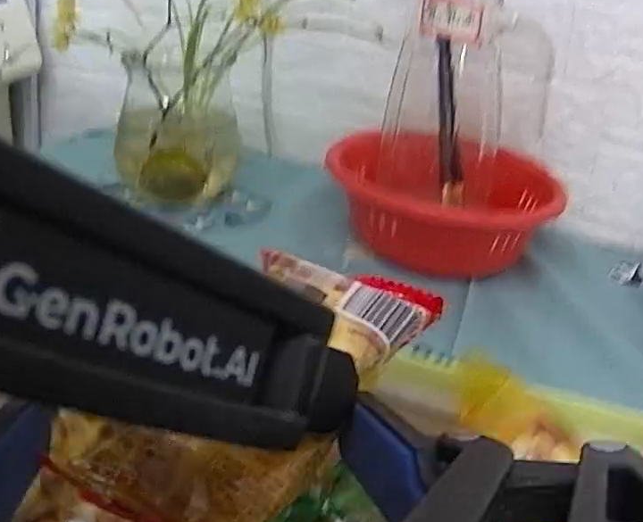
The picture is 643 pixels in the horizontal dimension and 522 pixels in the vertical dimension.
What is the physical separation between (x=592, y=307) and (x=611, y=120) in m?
0.173

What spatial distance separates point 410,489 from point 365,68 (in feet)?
1.751

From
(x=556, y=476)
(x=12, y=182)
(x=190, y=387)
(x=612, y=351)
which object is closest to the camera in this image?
(x=12, y=182)

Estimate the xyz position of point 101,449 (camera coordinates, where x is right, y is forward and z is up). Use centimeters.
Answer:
(-4.4, 12.7, -3.9)

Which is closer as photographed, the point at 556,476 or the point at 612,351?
the point at 556,476

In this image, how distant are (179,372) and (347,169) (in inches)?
18.32

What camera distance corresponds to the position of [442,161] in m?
0.510

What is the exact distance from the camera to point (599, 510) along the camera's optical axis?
0.248 ft

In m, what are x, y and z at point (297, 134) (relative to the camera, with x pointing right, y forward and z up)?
(-0.021, 0.642, 0.123)

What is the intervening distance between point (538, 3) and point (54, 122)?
1.827 ft

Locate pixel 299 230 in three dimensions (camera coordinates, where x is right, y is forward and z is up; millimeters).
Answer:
(-17, 525, 24)

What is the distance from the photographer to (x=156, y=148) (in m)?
0.530

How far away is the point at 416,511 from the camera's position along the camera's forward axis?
78 mm

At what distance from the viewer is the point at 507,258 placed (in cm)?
47.6

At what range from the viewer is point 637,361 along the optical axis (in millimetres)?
403

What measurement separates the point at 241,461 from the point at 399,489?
0.037 m

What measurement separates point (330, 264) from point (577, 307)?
0.184m

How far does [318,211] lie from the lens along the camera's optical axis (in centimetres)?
55.4

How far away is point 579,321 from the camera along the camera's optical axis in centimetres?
44.0

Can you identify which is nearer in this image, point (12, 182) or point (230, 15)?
point (12, 182)

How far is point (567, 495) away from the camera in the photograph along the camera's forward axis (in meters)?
0.090

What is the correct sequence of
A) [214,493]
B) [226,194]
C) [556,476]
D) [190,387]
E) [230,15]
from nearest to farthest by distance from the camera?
[190,387] → [556,476] → [214,493] → [230,15] → [226,194]

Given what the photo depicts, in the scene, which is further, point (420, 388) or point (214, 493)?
point (420, 388)
